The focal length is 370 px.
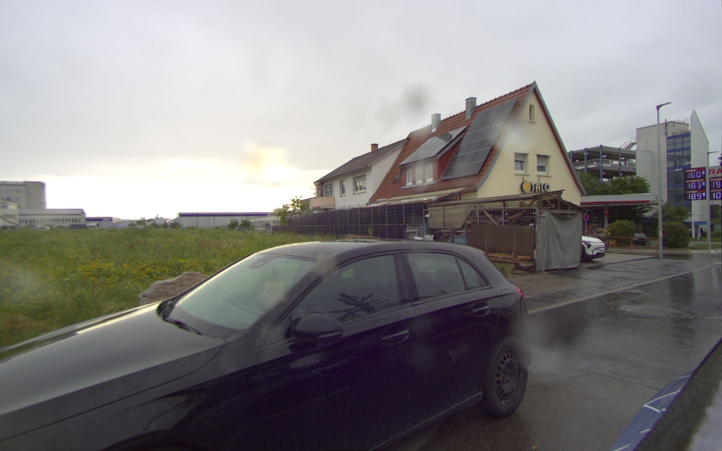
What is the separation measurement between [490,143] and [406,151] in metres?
10.3

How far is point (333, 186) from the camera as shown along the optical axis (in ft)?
121

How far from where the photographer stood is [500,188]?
65.3 feet

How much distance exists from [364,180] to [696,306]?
25.4m

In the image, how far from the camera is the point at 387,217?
21.0 metres

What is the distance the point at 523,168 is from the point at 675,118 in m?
65.3

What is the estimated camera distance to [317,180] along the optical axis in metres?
40.3

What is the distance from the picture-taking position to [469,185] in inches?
736

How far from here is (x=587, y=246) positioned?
1538 centimetres

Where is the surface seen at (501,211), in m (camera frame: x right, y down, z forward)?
(5.96, -0.39, 15.34)

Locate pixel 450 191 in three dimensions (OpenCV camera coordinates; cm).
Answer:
(476, -142, 1888)

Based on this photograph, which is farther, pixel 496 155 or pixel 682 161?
pixel 682 161

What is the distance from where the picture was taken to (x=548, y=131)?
21477 mm

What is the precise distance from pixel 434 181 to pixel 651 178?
166 ft

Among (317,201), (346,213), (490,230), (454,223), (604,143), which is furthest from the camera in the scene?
(604,143)

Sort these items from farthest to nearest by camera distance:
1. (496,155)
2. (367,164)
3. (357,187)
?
(357,187), (367,164), (496,155)

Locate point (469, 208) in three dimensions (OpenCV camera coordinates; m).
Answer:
(4.64, -0.50, 15.24)

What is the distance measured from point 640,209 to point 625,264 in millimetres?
50768

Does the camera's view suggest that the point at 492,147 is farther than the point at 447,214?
Yes

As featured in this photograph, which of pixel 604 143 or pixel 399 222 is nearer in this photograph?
pixel 399 222

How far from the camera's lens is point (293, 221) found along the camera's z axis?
124 feet

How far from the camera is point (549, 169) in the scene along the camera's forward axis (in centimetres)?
2176

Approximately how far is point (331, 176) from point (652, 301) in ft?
98.5
